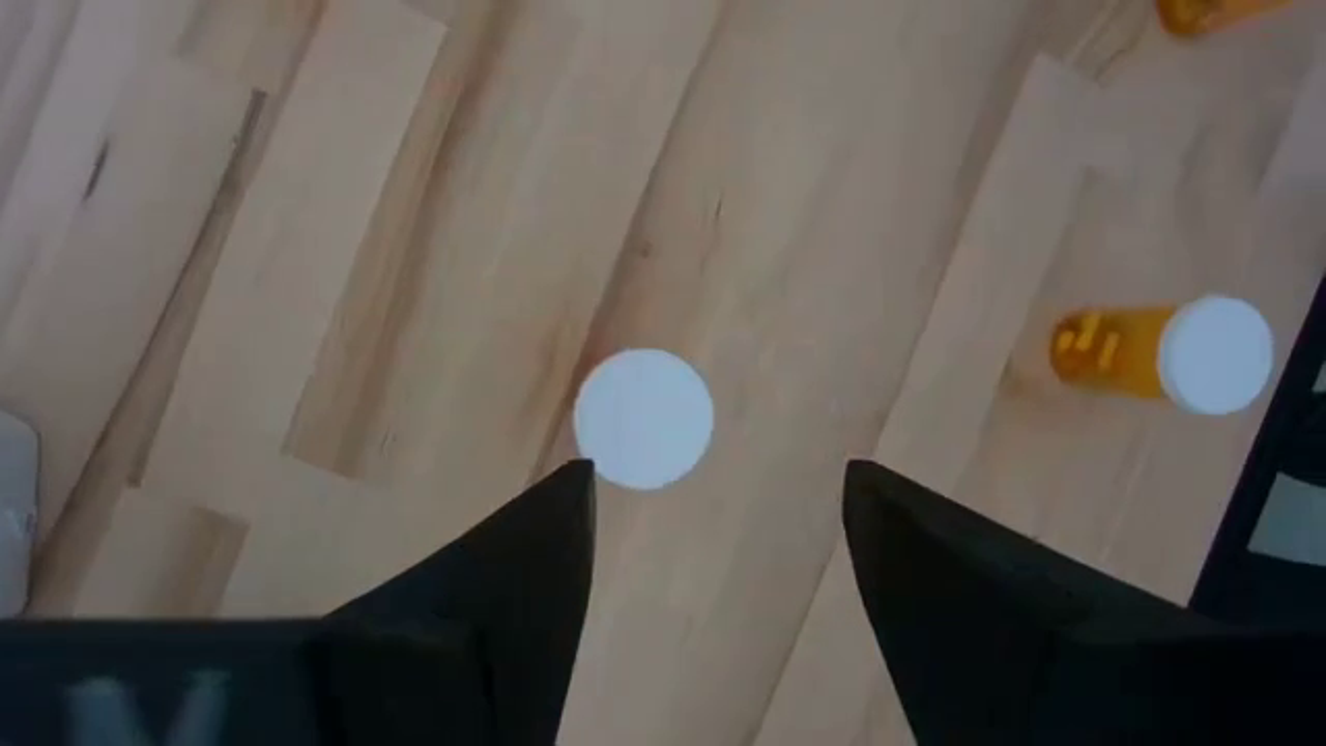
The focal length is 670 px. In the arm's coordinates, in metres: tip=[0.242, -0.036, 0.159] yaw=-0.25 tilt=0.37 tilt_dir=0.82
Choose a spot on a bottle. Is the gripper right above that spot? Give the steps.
Bottle: pixel (645, 417)
Going straight down, the gripper lands at: (640, 432)
Error right in the picture ~ 0.002 m
Error up in the picture ~ 0.005 m
Picture right, in the arm's axes = (cos(yaw), sin(yaw)) = (cos(-0.25), sin(-0.25)) = (0.969, -0.247)
Picture up, in the arm's axes = (-sin(yaw), cos(yaw)) = (0.247, 0.969)
Move = error right * picture right + error up * picture up = 0.002 * (0.969, -0.247) + 0.005 * (0.247, 0.969) = (0.003, 0.004) m
Goal = tip + move = (0.242, -0.036) + (0.003, 0.004) = (0.245, -0.032) m
Distance to move = sqrt(0.003**2 + 0.004**2) = 0.005 m
Lined up (within 0.02 m)? 0.005 < 0.02, so yes
